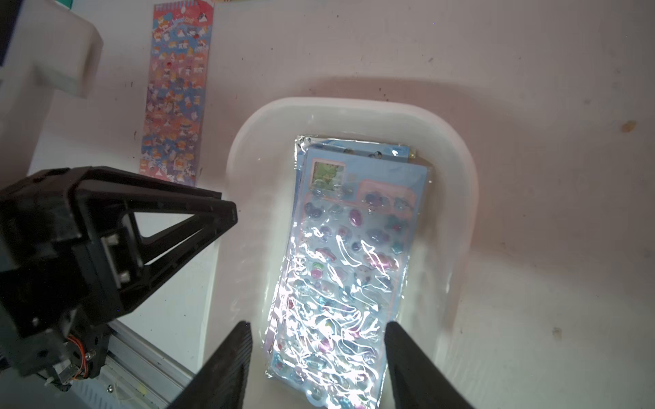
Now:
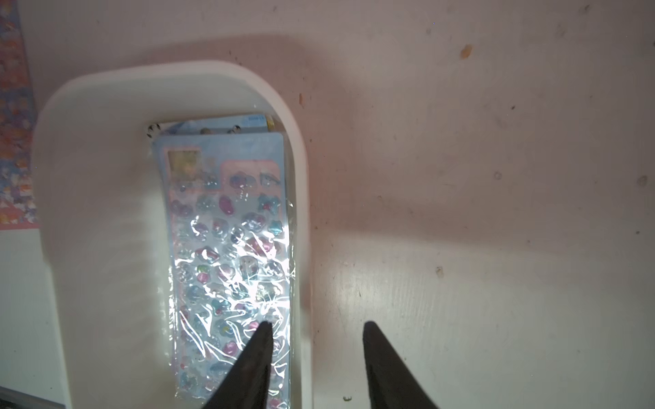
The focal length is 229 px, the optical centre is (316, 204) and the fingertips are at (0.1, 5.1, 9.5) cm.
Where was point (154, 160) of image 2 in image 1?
[297, 166]
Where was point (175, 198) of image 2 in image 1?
[310, 201]
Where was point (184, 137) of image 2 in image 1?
[333, 152]
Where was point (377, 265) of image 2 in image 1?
[485, 308]
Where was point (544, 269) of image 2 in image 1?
out of view
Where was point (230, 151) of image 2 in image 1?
[372, 173]
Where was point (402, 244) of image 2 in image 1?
[519, 294]
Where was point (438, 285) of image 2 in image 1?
[552, 345]
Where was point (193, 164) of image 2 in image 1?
[334, 176]
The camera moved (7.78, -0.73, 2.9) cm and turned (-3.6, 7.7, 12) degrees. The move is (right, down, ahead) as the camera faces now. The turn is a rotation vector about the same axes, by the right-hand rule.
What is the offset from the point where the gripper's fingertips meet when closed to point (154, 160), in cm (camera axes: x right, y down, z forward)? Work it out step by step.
In image 1: (297, 166)
Lens distortion: small
Corrected for the turn = (297, 166) rotated by (3.6, -7.7, -12) degrees = (256, 158)
Disparity in x = 256 − 154 = 102 px
Pixels from centre = 256 − 316 = -60 px
Depth = (focal length × move right − pixels from centre × move ahead) ÷ disparity = (229 × 7.78 − (-60) × 2.9) ÷ 102 = (1781.62 − (-174)) ÷ 102 = 1955.62 ÷ 102 = 19.2 cm
Right of the camera ≈ -13.6 cm
Down from the camera ≈ -3.4 cm
Offset = (right, down, depth) − fingertips = (-13.6, -3.4, 19.2) − (0.1, 5.1, 9.5) = (-13.7, -8.5, 9.7) cm
Between the fingers? no
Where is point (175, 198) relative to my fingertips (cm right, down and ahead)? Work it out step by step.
In image 1: (310, 201)
Lens distortion: small
Corrected for the turn = (310, 201) rotated by (3.6, -7.7, -12) degrees = (277, 191)
Disparity in x = 277 − 175 = 102 px
Pixels from centre = 277 − 316 = -39 px
Depth = (focal length × move right − pixels from centre × move ahead) ÷ disparity = (229 × 7.78 − (-39) × 2.9) ÷ 102 = (1781.62 − (-113.1)) ÷ 102 = 1894.72 ÷ 102 = 18.6 cm
Right of the camera = (x − centre x) × depth ÷ focal length = (175 − 316) × 18.6 ÷ 229 = -11.5 cm
Down from the camera = (y − centre y) × depth ÷ focal length = (198 − 204) × 18.6 ÷ 229 = -0.5 cm
Offset = (right, down, depth) − fingertips = (-11.5, -0.5, 18.6) − (0.1, 5.1, 9.5) = (-11.6, -5.6, 9.1) cm
Between the fingers? no
